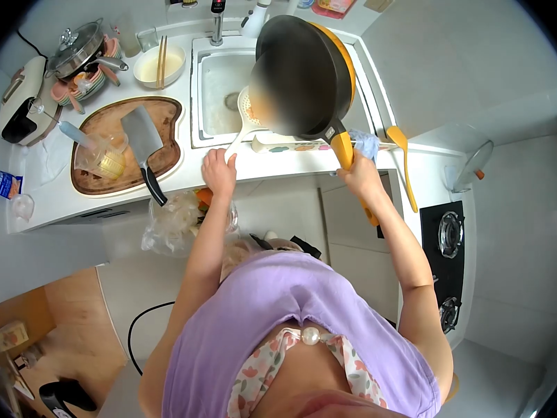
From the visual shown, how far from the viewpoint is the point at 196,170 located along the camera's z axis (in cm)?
51.4

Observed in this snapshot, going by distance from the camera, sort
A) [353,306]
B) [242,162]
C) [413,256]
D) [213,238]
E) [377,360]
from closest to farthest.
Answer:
[377,360], [353,306], [413,256], [213,238], [242,162]

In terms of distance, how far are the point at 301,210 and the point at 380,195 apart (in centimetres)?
107.8

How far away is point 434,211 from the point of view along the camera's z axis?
2.535 feet

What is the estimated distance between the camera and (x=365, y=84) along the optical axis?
0.683 meters

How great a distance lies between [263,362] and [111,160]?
19.34 inches

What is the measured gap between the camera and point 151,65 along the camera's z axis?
422 millimetres

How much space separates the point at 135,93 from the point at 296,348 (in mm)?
716

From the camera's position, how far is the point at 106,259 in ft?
3.445

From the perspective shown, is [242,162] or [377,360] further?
[242,162]

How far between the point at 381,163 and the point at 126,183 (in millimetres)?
801

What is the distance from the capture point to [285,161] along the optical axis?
580mm

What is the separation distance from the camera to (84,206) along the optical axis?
0.438 m

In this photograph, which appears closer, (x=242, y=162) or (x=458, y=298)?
(x=242, y=162)

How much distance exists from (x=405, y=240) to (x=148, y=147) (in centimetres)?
66.6

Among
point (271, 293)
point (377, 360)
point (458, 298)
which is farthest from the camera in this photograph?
point (458, 298)

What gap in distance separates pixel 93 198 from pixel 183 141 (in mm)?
313

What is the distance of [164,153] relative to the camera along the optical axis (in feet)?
1.552

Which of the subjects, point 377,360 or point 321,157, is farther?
point 321,157

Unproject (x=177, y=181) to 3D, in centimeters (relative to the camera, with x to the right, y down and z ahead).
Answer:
(-25.1, -7.2, 49.2)

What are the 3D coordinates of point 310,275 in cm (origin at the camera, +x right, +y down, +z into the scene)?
(4.9, 10.2, 31.7)

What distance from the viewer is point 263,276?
1.014ft

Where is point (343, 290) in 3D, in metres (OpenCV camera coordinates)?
(0.094, 0.115, 0.280)
